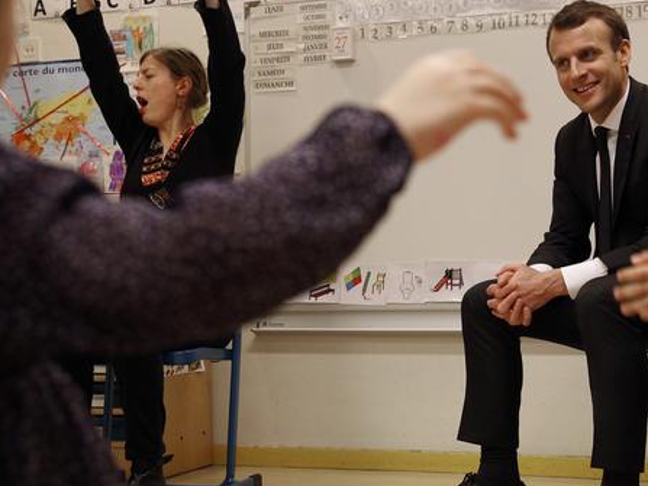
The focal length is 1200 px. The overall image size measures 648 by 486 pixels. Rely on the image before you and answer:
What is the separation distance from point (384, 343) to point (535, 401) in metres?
0.55

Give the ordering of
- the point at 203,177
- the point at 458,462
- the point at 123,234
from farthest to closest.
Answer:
the point at 458,462 > the point at 203,177 > the point at 123,234

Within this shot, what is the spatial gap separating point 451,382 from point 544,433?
1.16 feet

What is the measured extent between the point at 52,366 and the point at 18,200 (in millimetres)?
183

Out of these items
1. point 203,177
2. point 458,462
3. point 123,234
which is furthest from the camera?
point 458,462

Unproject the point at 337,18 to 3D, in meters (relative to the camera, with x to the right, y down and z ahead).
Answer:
(0.05, -0.79, 4.24)

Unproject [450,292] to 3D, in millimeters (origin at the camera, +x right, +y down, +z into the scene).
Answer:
(430, 168, 4115)

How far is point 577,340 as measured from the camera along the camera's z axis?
3.11 metres

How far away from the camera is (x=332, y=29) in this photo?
425cm

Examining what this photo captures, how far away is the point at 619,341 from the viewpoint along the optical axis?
2.85m

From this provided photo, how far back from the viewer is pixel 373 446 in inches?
167

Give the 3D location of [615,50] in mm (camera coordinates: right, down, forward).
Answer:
(771, -510, 3193)

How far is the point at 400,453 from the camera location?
419 centimetres

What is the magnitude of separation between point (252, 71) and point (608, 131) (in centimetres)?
158

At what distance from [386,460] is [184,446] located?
706 mm

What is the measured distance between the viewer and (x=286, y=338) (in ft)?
14.2

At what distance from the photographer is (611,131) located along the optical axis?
3.15m

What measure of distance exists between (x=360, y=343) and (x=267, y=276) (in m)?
3.46

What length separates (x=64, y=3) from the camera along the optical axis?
4.66 m

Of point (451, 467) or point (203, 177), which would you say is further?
point (451, 467)

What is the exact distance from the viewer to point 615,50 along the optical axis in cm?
319

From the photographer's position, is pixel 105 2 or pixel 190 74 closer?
pixel 190 74
